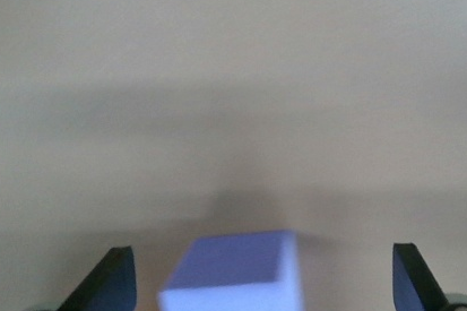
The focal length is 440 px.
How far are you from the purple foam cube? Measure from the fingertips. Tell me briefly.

About 6.0 cm straight-line.

